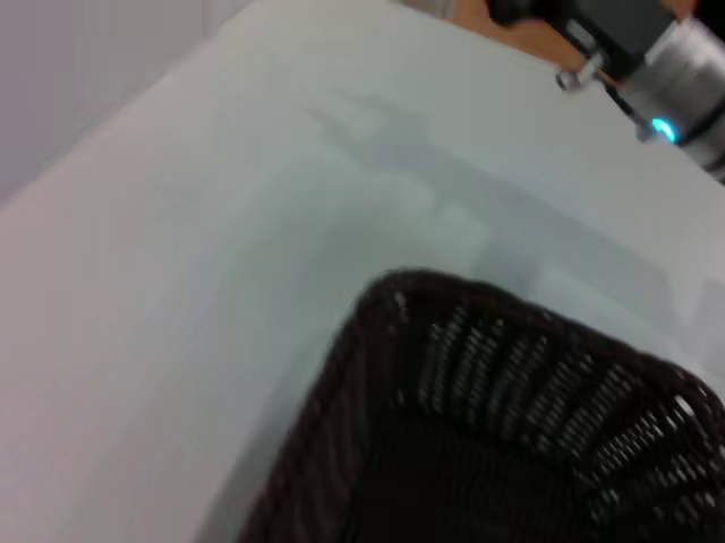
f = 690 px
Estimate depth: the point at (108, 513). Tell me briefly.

The camera sees the point at (108, 513) at a depth of 491 millimeters.

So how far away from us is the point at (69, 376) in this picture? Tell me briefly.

The depth of the point at (69, 376) is 552 millimeters.

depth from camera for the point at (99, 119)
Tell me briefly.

The depth of the point at (99, 119) is 721 millimeters.

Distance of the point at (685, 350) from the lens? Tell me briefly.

The camera sees the point at (685, 350) at a depth of 640 millimeters.

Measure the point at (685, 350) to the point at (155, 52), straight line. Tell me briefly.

The point at (155, 52) lies at a distance from the point at (685, 350) of about 624 millimeters.

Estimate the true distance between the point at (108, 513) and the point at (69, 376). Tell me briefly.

Taking depth into account, the point at (108, 513) and the point at (69, 376) are 119 millimeters apart.

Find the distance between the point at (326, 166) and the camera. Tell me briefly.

Relative to the camera, the point at (326, 166) sits at a depth of 738 millimeters.

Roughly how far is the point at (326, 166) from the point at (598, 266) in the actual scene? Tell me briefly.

Between the point at (326, 166) and the point at (598, 266), the distance is 297 millimeters.

